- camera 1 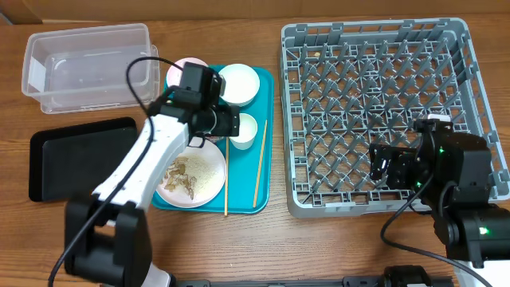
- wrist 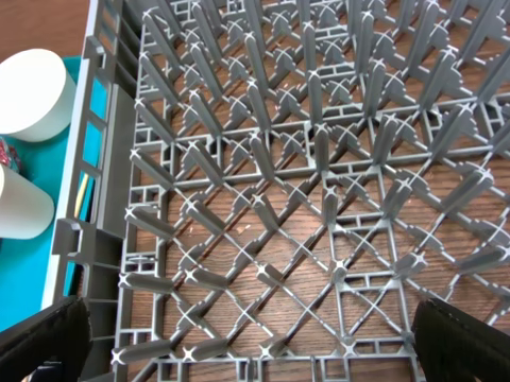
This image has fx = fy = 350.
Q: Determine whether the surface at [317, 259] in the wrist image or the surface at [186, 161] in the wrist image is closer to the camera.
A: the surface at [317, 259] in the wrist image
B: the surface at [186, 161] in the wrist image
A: A
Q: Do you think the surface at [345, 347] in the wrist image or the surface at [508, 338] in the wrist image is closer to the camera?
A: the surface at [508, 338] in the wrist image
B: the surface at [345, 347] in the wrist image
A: A
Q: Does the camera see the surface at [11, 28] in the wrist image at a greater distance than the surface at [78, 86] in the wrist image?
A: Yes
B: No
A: A
